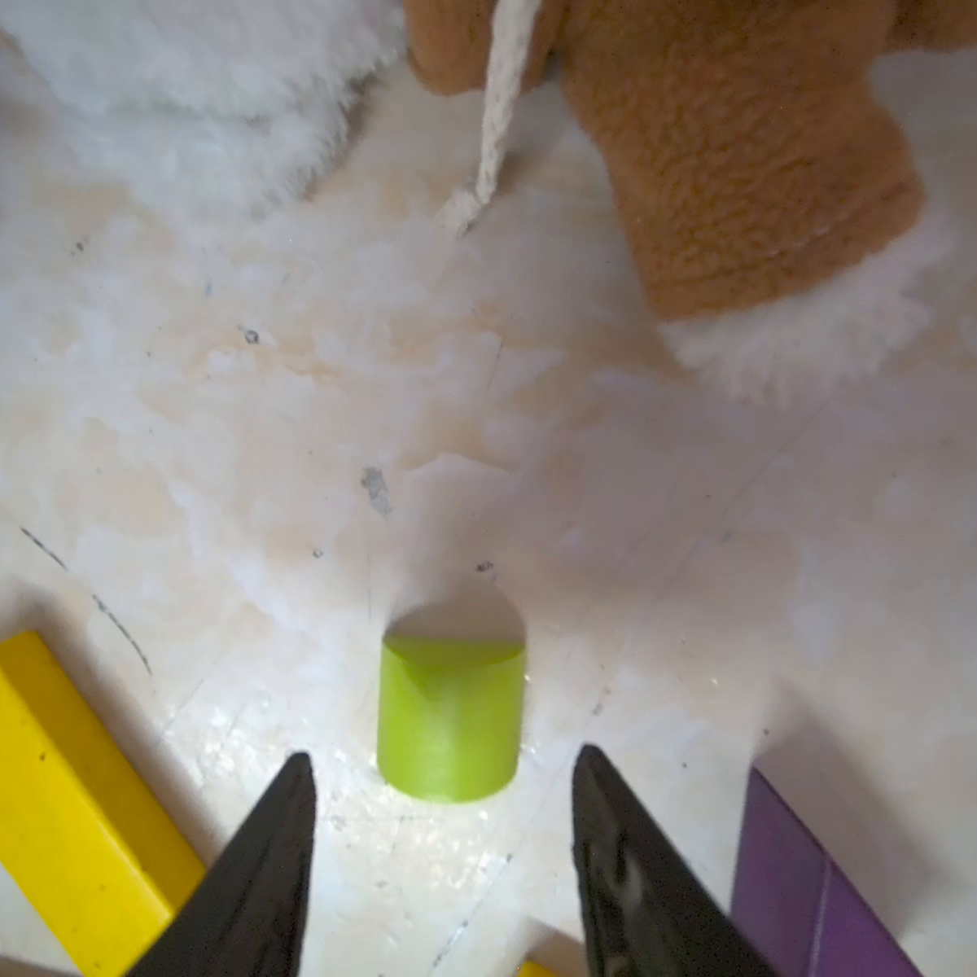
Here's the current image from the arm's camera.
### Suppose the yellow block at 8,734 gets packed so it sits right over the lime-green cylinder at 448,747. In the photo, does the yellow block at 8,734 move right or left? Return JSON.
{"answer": "right"}

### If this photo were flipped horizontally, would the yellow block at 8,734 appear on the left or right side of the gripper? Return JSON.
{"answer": "right"}

